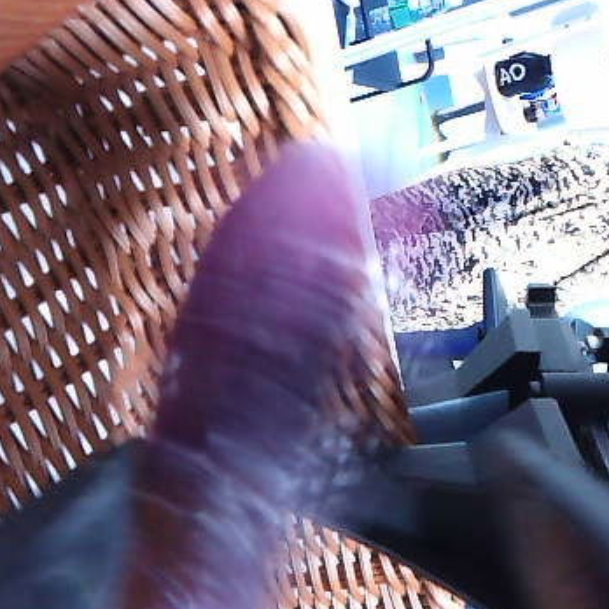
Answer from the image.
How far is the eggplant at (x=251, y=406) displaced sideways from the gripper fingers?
Estimate: 0.012 m left.
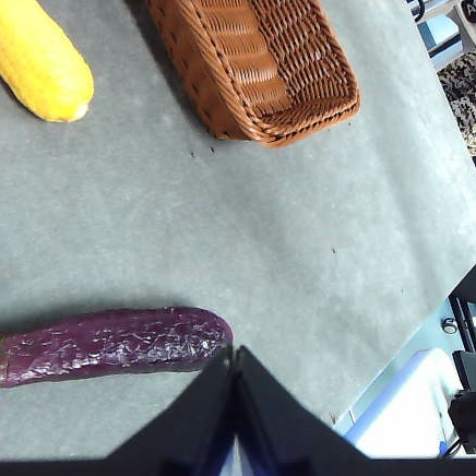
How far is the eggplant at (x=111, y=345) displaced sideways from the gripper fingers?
Estimate: 0.064 m left.
